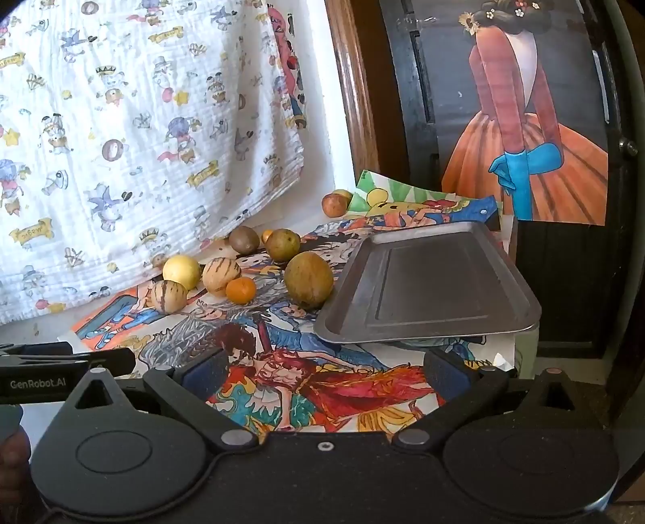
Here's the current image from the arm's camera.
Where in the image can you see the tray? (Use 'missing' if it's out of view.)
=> (435,286)
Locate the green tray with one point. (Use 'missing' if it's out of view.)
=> missing
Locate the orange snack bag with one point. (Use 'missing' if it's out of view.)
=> missing
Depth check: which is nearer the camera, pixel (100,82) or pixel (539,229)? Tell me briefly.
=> Pixel (100,82) is the nearer one.
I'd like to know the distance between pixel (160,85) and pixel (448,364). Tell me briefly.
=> I'd say 53.2 centimeters.
